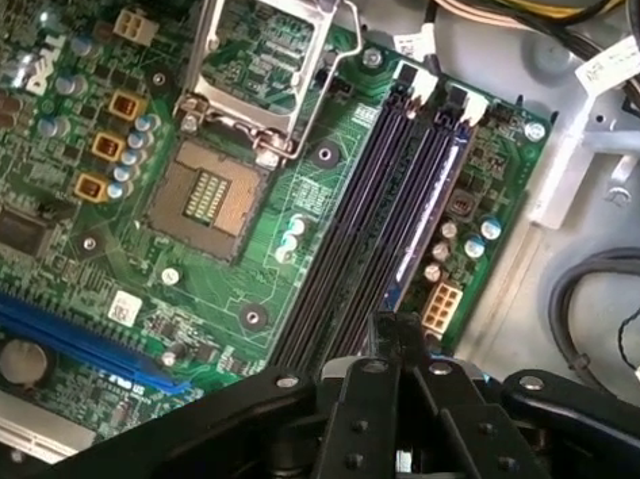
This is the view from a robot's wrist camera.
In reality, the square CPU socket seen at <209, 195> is 1.6 inches wide.
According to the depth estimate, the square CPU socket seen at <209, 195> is 8.7 inches from the camera.
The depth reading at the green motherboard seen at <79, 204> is 8.8 inches.
